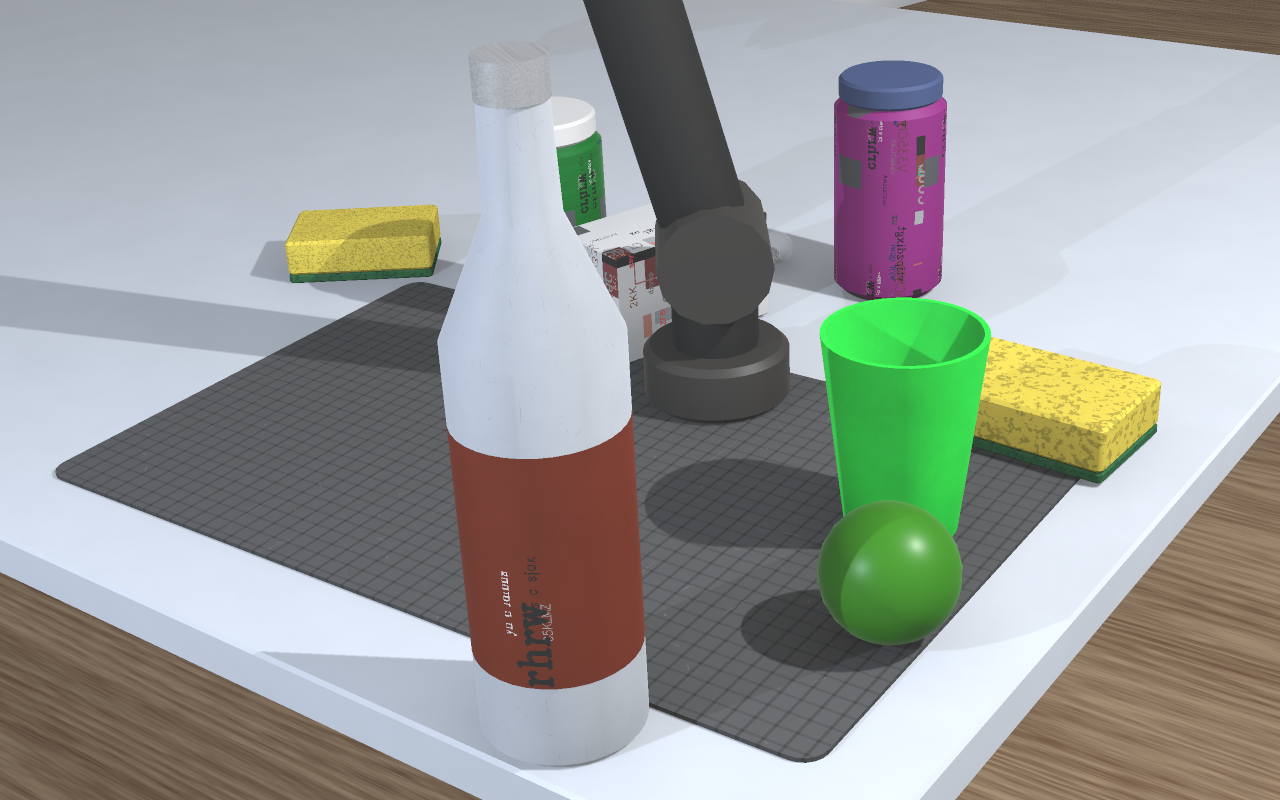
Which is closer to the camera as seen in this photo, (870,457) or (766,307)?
(870,457)

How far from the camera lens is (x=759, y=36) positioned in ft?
5.83

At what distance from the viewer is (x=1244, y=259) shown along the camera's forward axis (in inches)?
47.35

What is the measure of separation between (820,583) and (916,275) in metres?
0.41

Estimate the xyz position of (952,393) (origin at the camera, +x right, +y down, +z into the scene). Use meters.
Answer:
(0.150, -0.003, 0.836)

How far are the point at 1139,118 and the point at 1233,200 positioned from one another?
20.4 cm

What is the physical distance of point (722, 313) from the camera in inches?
39.03

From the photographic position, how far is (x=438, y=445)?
3.320 ft

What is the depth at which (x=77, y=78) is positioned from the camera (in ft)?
5.79

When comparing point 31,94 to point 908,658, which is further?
point 31,94

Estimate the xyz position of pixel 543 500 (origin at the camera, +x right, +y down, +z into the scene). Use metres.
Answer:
(-0.038, 0.040, 0.686)

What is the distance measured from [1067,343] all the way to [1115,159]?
1.168 feet

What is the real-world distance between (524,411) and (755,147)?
0.84 metres

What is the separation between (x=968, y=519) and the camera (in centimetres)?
90.9

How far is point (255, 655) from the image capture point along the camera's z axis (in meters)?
0.84

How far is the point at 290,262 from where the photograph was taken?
124.1 centimetres
